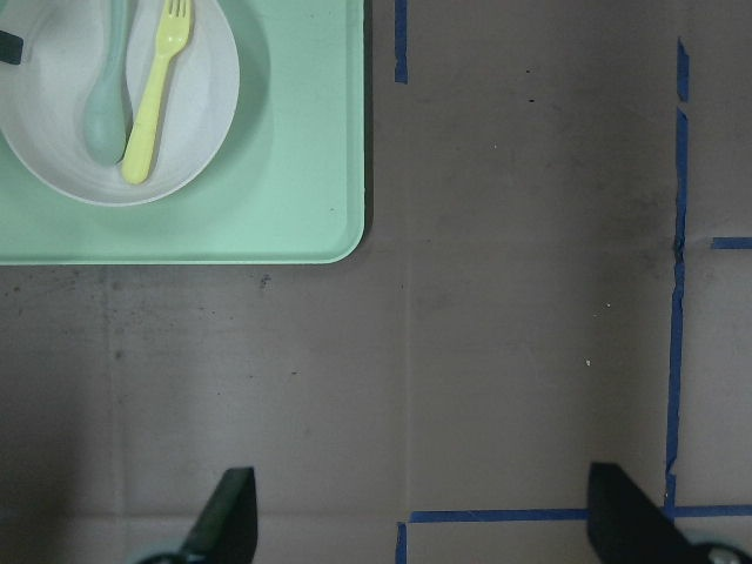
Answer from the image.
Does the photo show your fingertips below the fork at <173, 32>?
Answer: yes
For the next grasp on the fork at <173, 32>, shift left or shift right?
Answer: left
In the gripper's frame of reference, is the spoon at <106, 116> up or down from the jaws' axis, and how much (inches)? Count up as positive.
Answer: 6.2
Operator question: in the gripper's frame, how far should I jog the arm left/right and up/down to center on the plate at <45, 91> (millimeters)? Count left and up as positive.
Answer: (281, 180)
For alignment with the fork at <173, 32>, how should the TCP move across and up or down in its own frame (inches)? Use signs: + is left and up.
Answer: (6.9, 8.8)
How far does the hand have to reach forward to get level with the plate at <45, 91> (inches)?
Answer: 11.7
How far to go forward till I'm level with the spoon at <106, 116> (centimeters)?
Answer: 29.6
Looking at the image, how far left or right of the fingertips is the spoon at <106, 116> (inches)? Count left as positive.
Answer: 9.1
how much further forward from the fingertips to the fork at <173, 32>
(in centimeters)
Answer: 29.7
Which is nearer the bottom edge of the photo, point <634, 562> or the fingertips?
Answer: point <634, 562>
